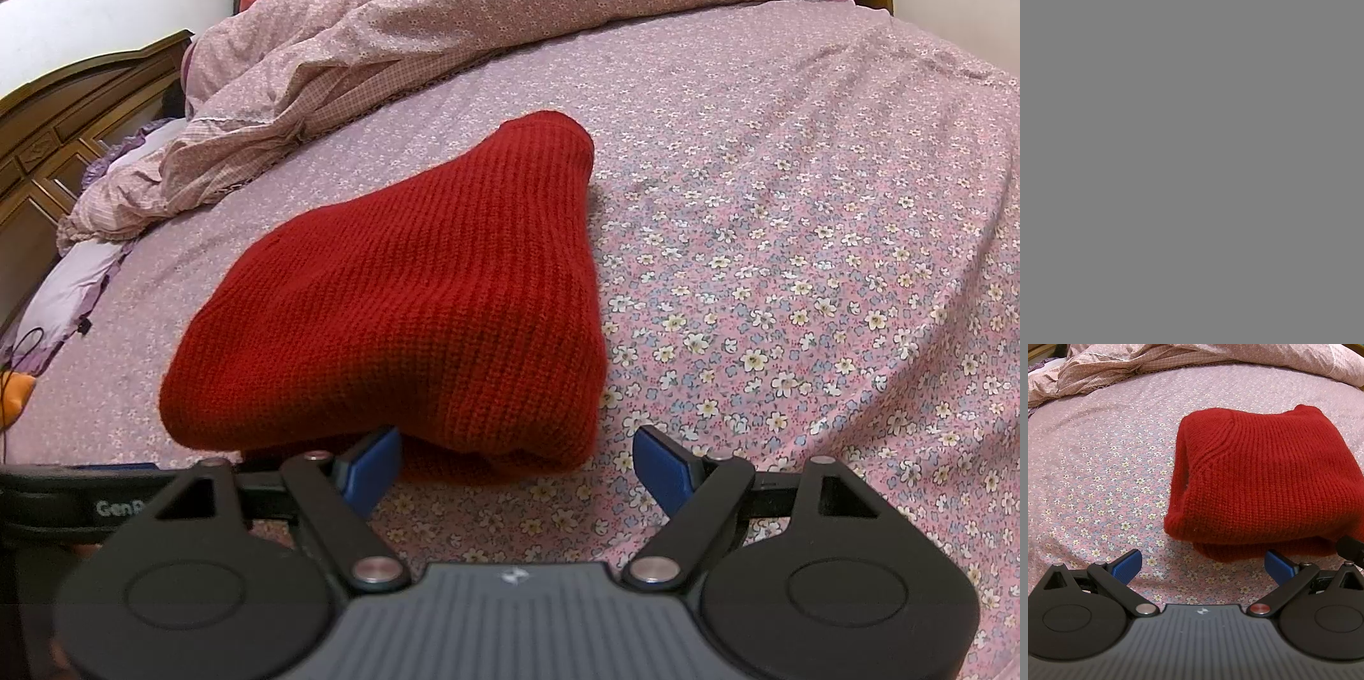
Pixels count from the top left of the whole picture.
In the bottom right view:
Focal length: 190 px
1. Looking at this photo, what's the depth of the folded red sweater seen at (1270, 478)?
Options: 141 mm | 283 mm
141 mm
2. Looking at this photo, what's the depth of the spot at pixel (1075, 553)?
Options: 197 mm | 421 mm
197 mm
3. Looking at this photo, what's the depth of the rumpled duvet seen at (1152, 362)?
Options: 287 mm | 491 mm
491 mm
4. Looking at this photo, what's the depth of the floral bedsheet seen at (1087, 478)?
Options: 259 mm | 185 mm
259 mm
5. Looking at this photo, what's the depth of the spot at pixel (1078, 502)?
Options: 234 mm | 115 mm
234 mm
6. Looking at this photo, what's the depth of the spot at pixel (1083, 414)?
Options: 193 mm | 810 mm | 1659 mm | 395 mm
395 mm
